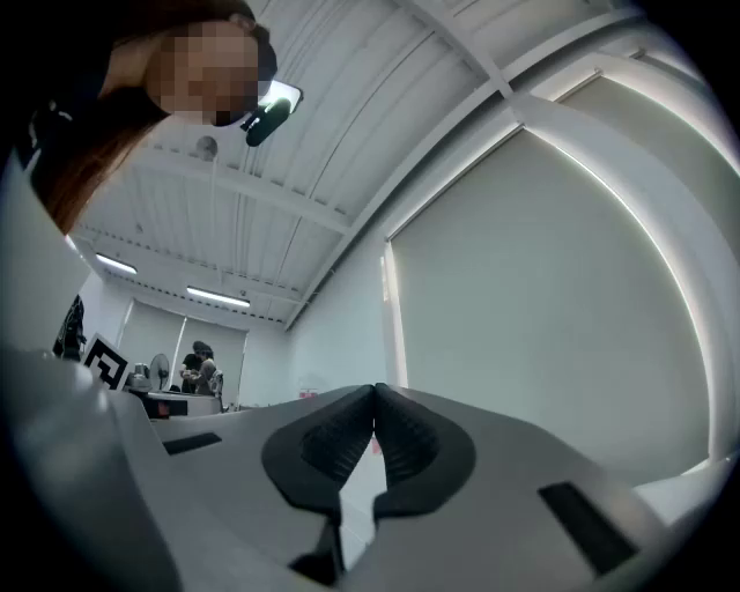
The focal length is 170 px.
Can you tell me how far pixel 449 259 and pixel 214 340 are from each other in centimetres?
576.4

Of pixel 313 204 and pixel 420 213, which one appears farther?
pixel 313 204

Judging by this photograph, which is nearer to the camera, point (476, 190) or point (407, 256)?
point (476, 190)

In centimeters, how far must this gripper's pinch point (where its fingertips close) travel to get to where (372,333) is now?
132.4

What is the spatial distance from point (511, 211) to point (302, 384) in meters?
2.49

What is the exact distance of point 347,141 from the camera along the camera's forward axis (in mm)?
1285

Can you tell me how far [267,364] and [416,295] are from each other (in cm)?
461.5

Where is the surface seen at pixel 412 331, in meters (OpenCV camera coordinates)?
(0.300, 0.259, 1.282)

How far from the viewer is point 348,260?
7.497ft

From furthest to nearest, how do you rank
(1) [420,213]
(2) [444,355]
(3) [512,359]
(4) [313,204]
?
(4) [313,204] → (1) [420,213] → (2) [444,355] → (3) [512,359]

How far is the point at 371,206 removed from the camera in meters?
1.68

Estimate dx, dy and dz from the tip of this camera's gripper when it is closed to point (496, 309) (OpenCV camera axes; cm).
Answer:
(67.3, 1.3, 71.5)

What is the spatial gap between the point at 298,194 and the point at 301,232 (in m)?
0.58

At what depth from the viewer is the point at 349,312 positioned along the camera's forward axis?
1862 mm

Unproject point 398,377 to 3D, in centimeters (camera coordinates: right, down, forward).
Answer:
(18.3, 56.6, 115.7)

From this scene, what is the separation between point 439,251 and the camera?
4.129ft

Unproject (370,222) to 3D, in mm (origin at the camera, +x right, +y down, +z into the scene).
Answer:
(-20, -899, 2017)

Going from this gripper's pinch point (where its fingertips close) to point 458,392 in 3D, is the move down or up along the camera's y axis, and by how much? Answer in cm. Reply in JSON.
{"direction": "down", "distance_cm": 48.4}

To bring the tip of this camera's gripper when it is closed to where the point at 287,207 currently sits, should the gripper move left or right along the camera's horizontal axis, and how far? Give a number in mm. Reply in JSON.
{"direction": "left", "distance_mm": 887}

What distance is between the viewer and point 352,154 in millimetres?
1396

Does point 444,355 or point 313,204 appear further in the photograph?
point 313,204

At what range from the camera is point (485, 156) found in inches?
40.76

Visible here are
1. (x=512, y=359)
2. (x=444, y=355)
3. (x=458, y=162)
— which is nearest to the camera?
(x=512, y=359)

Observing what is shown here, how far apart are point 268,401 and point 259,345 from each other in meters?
1.54

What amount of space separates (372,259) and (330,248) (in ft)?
3.25

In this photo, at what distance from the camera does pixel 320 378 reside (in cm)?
195.3

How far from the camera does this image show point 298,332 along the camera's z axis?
12.613 feet
